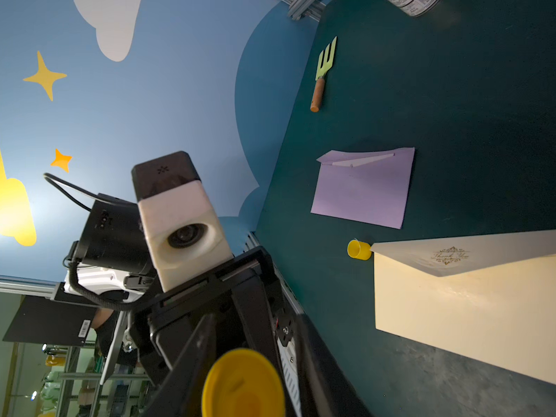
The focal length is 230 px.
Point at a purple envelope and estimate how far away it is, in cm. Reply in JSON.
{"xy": [363, 181], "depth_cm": 40.4}
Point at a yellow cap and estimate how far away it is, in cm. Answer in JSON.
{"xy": [242, 394], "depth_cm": 7.9}
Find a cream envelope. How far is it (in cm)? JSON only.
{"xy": [484, 296], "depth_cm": 22.9}
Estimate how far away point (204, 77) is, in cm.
68.0
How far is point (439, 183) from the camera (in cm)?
29.0
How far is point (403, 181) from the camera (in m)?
0.334
